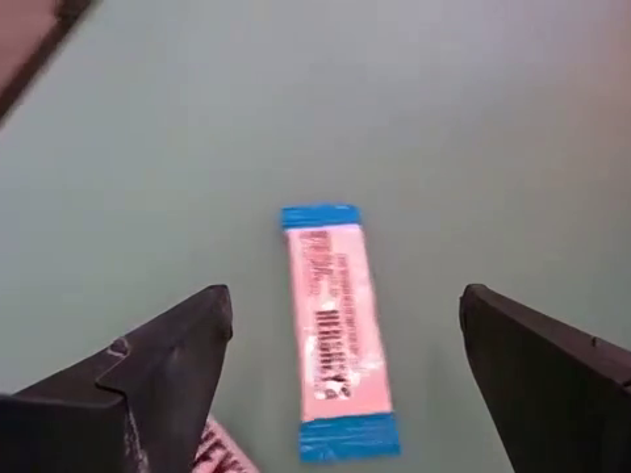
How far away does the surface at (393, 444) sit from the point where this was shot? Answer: Estimated at 14.3 centimeters.
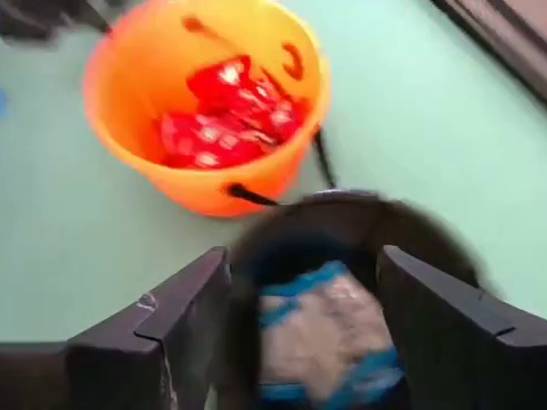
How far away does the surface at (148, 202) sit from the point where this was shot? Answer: Estimated at 37.5 centimeters.
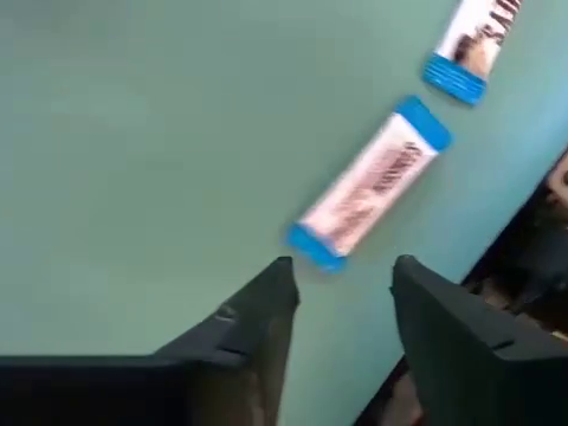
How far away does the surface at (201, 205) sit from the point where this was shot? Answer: Estimated at 19.7 centimeters.
